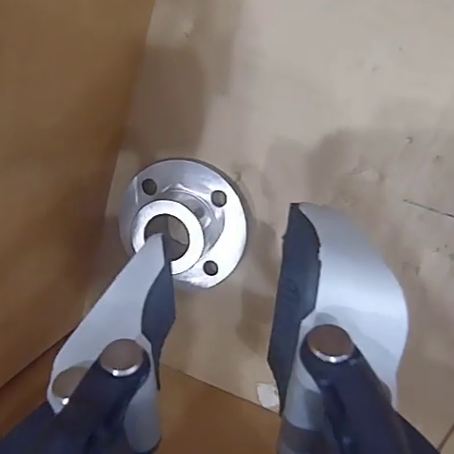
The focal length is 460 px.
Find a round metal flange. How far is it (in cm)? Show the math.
Position in the image: (198, 209)
Edge pixels: (127, 186), (245, 250)
Apparent size = √((245 − 127)² + (250 − 186)²) = 134 px
True size ≈ 5.6 cm
Distance = focal length × true size / apparent size = 460 × 5.6 / 134 = 19.2 cm
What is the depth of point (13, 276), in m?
0.153
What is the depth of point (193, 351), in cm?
21.4
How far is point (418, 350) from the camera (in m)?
0.187
